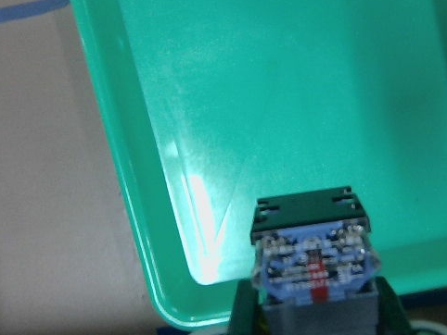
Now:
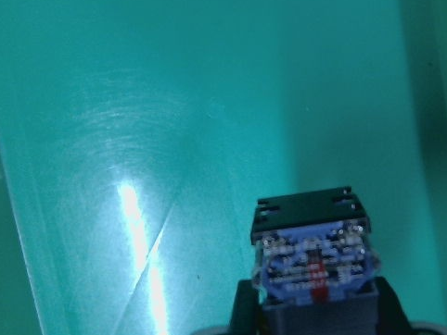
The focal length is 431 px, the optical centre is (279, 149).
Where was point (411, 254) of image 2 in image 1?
[441, 138]
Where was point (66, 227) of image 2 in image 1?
[190, 134]
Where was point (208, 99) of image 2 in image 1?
[284, 34]
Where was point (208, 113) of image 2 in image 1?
[284, 44]
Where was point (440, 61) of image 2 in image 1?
out of view
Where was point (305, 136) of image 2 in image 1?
[356, 55]
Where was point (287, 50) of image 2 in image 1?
out of view
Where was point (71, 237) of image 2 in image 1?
[194, 141]
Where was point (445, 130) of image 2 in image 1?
out of view
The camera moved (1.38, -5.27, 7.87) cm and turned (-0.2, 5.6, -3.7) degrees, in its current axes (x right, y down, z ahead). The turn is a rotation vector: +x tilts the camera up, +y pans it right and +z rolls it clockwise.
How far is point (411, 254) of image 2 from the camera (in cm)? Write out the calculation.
Match in image 1: (441, 138)
Lens distortion: small
Without the rotation = (441, 138) rotated by (0.2, -5.6, 3.7) degrees = (395, 146)
Disparity in y = 146 - 254 = -108 px
Pixels from centre = 146 - 149 = -3 px
Depth = (focal length * move down - pixels from centre * move ahead) / disparity = (431 * (-5.27) - (-3) * 7.87) / (-108) = (-2271.37 - (-23.61)) / (-108) = -2247.76 / (-108) = 20.8 cm
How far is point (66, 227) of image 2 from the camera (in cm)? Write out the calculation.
Match in image 1: (190, 134)
Lens distortion: small
Without the rotation = (190, 134) rotated by (0.2, -5.6, 3.7) degrees = (146, 125)
Disparity in y = 125 - 227 = -102 px
Pixels from centre = 125 - 149 = -24 px
Depth = (focal length * move down - pixels from centre * move ahead) / disparity = (431 * (-5.27) - (-24) * 7.87) / (-102) = (-2271.37 - (-188.88)) / (-102) = -2082.49 / (-102) = 20.4 cm
